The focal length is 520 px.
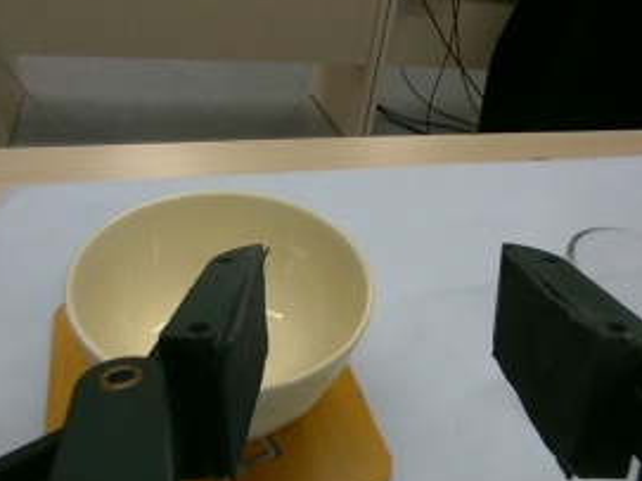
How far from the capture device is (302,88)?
242.1 centimetres

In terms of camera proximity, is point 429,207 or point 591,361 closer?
point 591,361

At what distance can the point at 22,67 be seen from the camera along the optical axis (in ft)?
7.037

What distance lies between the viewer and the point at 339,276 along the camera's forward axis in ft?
0.789

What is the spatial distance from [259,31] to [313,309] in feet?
4.902

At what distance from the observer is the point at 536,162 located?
19.72 inches

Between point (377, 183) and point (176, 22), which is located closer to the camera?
point (377, 183)

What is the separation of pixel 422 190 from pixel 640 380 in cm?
36.5

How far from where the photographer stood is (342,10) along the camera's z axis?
1.620 meters

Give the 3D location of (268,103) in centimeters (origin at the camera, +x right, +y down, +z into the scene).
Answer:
(-22.3, -59.5, 224.4)

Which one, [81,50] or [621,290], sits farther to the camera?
[81,50]

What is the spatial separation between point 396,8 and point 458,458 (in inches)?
65.10

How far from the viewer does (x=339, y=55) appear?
1.721 metres

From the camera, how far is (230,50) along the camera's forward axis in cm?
159.0

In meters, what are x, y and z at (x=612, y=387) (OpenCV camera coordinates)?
(0.040, 0.020, 0.069)

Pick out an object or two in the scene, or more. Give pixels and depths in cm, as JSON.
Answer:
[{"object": "orange coaster", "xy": [337, 465], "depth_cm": 21.9}, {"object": "cream bowl", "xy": [302, 299], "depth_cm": 26.1}]

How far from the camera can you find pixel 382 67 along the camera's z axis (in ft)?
5.793
